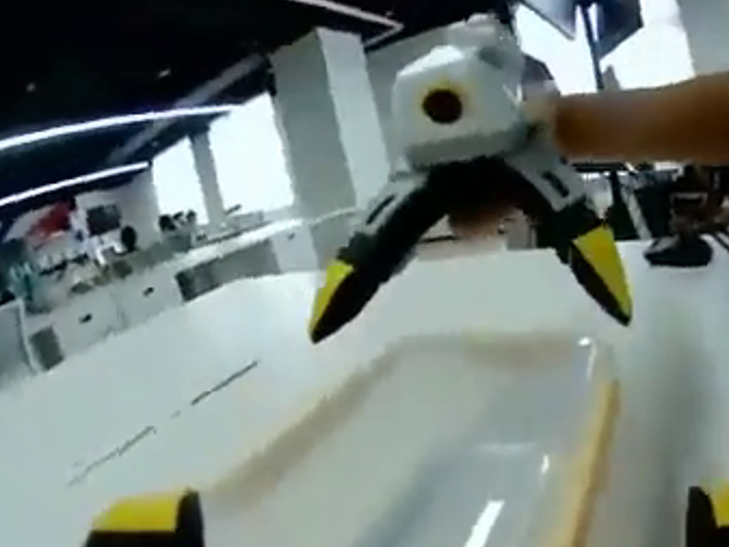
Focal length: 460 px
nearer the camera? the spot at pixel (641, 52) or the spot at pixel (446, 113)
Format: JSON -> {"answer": "spot at pixel (446, 113)"}
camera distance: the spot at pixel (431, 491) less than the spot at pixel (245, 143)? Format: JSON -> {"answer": true}
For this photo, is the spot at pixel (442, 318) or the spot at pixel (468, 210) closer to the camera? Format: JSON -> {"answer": "spot at pixel (468, 210)"}
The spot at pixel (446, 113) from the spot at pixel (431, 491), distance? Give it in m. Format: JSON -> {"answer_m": 0.223}
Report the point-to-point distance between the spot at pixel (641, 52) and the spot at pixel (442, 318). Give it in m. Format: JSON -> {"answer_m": 4.646}
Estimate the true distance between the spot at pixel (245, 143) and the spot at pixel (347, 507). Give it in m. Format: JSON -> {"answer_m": 5.784}
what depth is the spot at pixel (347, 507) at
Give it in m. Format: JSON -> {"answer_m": 0.252}
